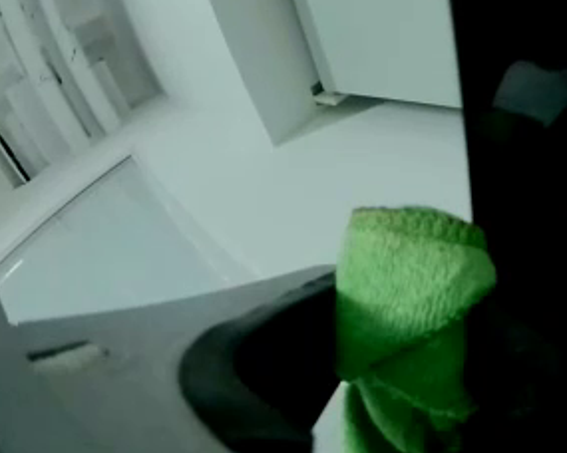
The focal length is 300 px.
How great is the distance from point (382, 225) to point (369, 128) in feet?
1.913

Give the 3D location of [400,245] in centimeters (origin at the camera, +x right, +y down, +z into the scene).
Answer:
(3.1, 0.6, 8.1)

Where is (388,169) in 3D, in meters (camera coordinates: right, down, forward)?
(0.181, -0.094, 0.504)

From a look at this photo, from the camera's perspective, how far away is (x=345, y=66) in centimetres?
56.2

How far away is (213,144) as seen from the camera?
86.6cm

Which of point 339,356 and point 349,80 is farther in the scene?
point 349,80

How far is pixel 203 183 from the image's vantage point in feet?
2.434

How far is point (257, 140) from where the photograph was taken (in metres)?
0.775

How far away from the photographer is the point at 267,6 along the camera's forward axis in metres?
0.533

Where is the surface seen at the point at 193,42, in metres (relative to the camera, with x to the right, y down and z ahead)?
(-0.255, -0.431, 0.693)

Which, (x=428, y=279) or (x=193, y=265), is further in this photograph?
(x=193, y=265)

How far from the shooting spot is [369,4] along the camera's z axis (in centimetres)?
39.9

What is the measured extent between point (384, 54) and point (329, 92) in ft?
0.753

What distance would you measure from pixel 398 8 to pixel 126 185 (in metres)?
0.938

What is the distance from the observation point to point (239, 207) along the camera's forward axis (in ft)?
2.032

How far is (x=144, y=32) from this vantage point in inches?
44.13

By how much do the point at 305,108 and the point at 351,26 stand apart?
0.832 feet

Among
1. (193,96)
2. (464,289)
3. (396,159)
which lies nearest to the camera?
(464,289)

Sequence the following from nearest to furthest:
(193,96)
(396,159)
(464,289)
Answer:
(464,289), (396,159), (193,96)

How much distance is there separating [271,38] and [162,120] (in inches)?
32.12

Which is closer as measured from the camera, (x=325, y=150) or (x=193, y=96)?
(x=325, y=150)

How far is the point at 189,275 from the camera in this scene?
23.97 inches

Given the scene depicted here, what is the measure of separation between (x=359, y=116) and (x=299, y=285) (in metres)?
0.643
